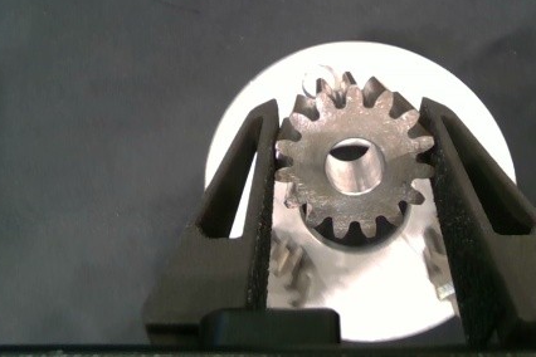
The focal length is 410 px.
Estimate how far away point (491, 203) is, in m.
0.090
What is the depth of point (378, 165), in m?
0.109
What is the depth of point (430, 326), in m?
0.191
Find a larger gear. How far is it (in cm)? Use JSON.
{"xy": [350, 189], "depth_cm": 11.1}
